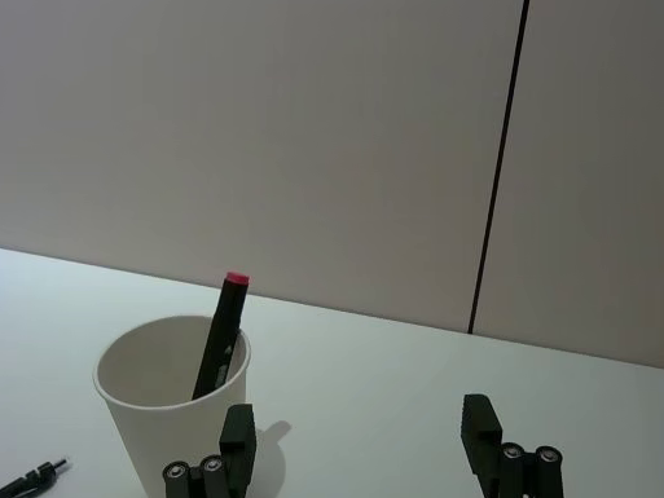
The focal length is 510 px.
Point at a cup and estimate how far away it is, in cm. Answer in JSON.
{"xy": [145, 374], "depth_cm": 32.8}
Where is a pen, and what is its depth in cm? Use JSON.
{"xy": [39, 479], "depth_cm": 34.6}
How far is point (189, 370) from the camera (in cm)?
34.4
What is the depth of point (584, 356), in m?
0.49
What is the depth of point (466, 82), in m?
0.41
